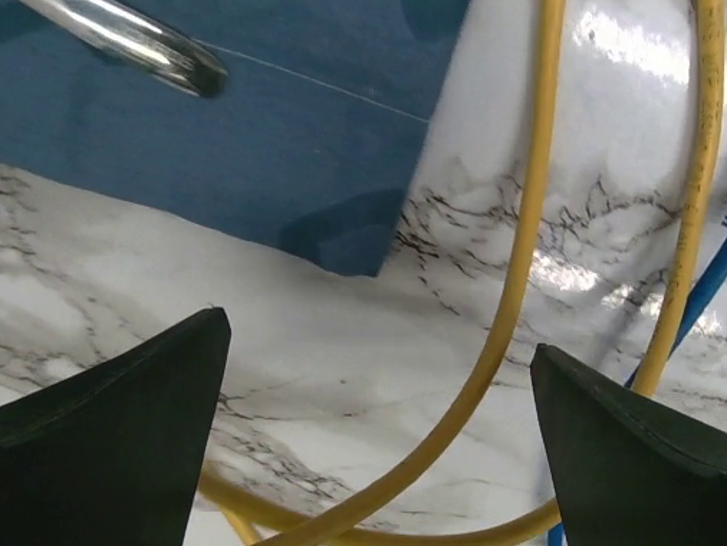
nearer of pixel 79,135 and pixel 6,394: Pixel 79,135.
pixel 381,177 distance from viewpoint: 6.2 inches.
extra depth of pixel 217,447 over pixel 550,250: 1.6 inches.
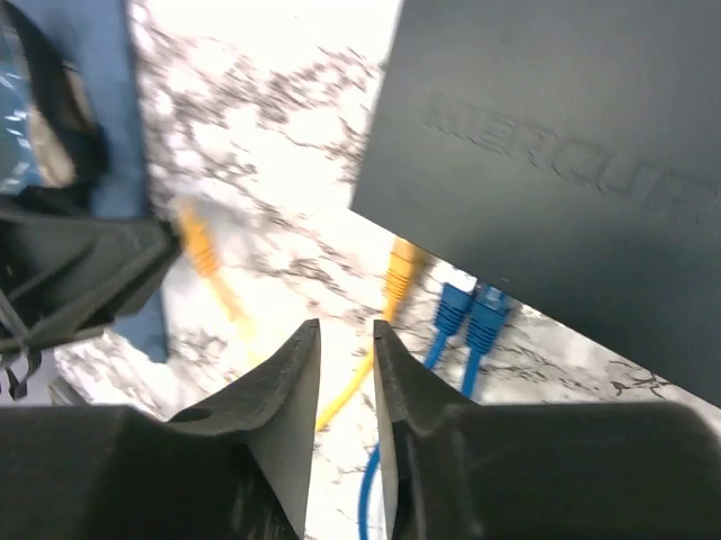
nearer of pixel 678,494 and pixel 273,471: Pixel 678,494.
pixel 531,374 distance from viewpoint: 7.3 inches.
extra depth of pixel 362,235 over pixel 551,374: 1.7 inches.
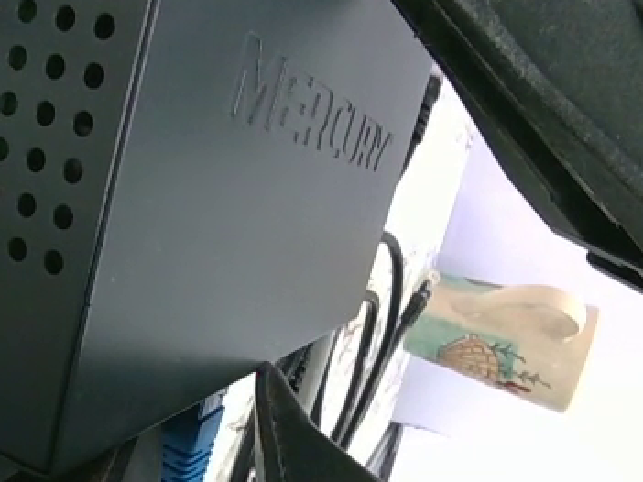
nearer of pixel 52,13 and pixel 497,449: Pixel 52,13.
pixel 361,400 distance from viewpoint: 14.9 inches.
